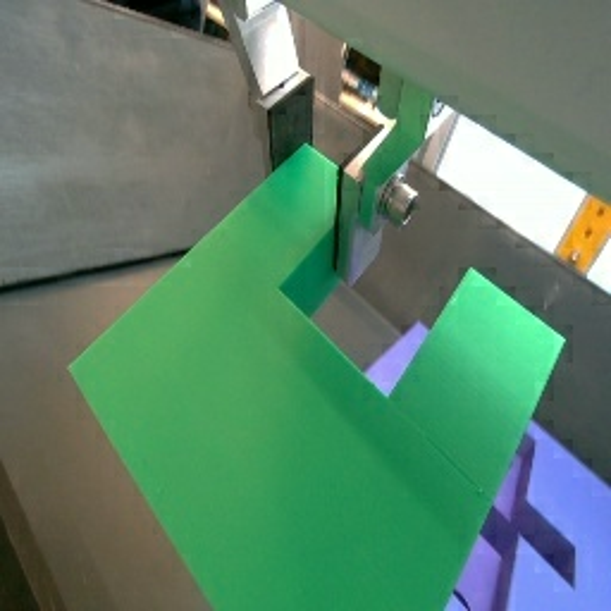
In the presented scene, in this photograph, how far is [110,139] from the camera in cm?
37.1

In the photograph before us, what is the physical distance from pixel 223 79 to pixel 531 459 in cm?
48.5

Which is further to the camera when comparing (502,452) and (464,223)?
(464,223)

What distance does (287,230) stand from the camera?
12.6cm

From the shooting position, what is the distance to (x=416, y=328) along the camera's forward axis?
38.9 centimetres

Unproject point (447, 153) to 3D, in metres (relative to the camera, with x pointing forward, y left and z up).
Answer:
(0.520, -0.209, 0.159)

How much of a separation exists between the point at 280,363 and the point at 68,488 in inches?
7.28

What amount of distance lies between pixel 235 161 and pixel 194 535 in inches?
17.96

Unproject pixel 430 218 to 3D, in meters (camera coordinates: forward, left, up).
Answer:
(0.466, -0.166, 0.082)

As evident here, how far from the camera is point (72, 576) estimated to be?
0.190 m

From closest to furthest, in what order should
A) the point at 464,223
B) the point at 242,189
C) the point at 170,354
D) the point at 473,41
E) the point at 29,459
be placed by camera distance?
the point at 473,41
the point at 170,354
the point at 29,459
the point at 464,223
the point at 242,189

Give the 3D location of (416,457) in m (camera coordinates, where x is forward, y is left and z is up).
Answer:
(0.093, -0.030, -0.029)

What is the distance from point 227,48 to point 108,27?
174 mm

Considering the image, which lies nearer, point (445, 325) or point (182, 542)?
point (182, 542)

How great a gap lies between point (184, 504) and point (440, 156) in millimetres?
519

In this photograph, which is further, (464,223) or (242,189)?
(242,189)

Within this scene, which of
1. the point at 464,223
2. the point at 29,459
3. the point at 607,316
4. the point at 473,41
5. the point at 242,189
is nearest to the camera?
the point at 473,41

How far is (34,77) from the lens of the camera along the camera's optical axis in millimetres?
328

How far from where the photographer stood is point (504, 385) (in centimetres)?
10.0

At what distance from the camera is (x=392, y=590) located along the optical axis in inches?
3.19

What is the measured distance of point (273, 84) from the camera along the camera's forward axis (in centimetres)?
12.9

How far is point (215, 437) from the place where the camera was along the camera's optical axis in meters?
0.097
